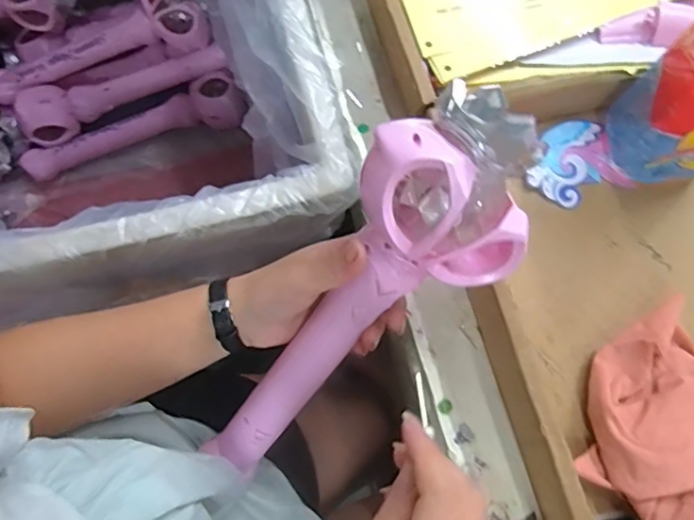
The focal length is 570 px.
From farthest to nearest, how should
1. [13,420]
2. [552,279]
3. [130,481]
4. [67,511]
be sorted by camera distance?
[552,279]
[130,481]
[67,511]
[13,420]

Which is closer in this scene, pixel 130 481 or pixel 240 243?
pixel 130 481

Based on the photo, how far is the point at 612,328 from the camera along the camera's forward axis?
17.42 inches

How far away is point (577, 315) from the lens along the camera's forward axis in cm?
44.7

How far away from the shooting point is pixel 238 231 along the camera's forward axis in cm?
44.6

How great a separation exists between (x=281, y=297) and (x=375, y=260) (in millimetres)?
65

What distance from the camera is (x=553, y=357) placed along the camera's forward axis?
43.5 centimetres

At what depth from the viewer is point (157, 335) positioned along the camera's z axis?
38.6cm

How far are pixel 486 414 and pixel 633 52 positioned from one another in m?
0.332

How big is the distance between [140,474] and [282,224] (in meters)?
0.221

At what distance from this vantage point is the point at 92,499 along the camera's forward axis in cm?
27.0

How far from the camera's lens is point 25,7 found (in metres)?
0.772

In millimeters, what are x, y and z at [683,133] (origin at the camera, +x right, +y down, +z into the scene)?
(246, -93, 417)

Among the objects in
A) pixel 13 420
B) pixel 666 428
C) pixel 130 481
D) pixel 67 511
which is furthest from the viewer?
pixel 666 428

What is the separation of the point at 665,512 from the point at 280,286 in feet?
0.984

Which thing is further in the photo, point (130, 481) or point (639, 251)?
point (639, 251)

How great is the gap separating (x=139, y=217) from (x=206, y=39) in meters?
0.476

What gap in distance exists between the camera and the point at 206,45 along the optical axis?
2.680 feet

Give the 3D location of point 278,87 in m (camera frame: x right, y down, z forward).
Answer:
(-0.059, -0.150, 0.496)

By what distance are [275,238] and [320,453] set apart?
27.3cm

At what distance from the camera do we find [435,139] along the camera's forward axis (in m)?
0.316

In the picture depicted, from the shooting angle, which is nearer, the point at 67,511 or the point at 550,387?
the point at 67,511

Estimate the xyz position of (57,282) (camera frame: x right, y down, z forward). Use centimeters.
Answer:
(-23.0, 1.8, 45.4)
